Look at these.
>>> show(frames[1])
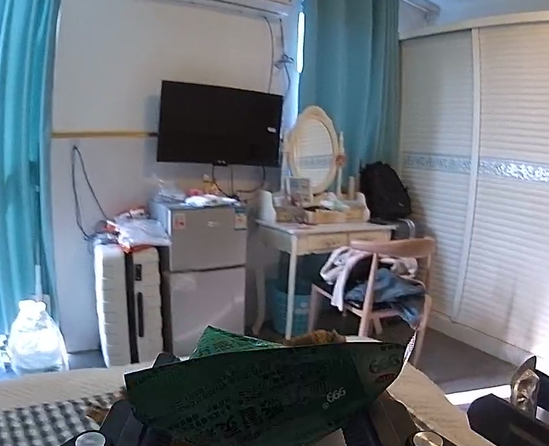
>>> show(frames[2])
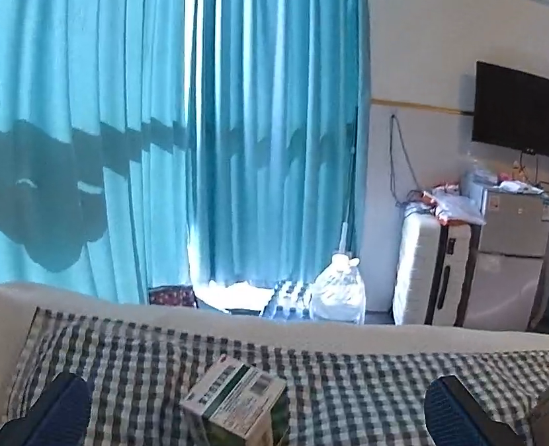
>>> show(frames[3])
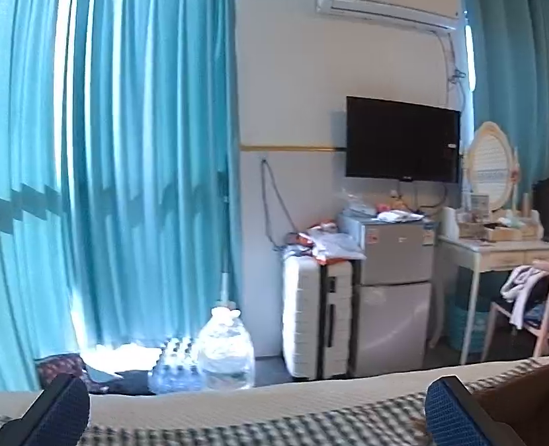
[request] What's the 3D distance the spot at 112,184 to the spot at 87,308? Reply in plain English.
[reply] The estimated distance from the spot at 87,308 to the spot at 112,184 is 71 cm.
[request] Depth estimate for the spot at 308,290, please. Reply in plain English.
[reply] The distance from the camera to the spot at 308,290 comes out to 183 cm.
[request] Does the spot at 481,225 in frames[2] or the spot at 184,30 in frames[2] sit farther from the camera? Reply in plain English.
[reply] Between the spot at 184,30 in frames[2] and the spot at 481,225 in frames[2], the one that lies farther from the camera is the spot at 184,30 in frames[2].
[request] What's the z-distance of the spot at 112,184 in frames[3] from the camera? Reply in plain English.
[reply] The spot at 112,184 in frames[3] lies at roughly 210 cm from the camera.
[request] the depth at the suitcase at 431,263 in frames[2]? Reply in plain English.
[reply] Measured from the camera, the suitcase at 431,263 in frames[2] is 177 cm away.
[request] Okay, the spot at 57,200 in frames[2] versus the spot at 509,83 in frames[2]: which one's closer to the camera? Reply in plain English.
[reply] In the depth comparison of the spot at 57,200 in frames[2] and the spot at 509,83 in frames[2], the closer one is the spot at 57,200 in frames[2].
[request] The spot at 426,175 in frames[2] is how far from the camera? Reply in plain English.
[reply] From the lens, the spot at 426,175 in frames[2] is about 209 cm away.
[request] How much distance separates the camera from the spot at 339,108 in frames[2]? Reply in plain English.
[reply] The camera depth at the spot at 339,108 in frames[2] is 213 cm.
